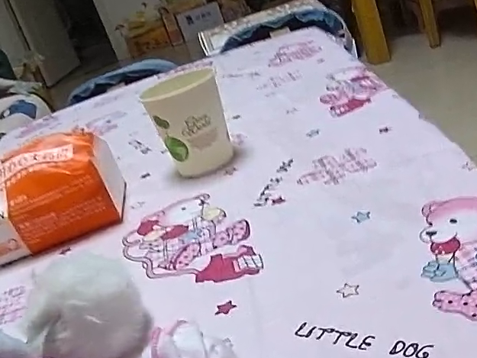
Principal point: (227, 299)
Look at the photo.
**Tell me the coordinates of the orange tissue pack in the camera's frame of reference, where the axes are x right, y down, z forward, in centimetres.**
[-9.7, -4.5, 41.2]

**pos of the paper cup relative to cam, x right, y down, z forward, in centimetres**
[0.0, -11.1, 42.1]

